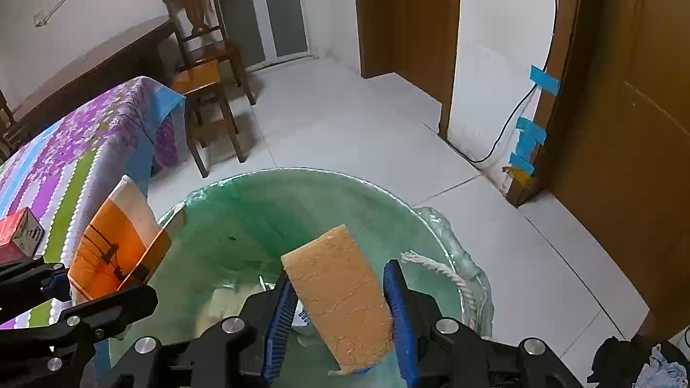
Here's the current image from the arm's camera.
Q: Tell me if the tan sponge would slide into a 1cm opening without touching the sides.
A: Nope.
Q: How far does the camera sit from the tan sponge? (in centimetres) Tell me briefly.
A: Depth: 9.6cm.
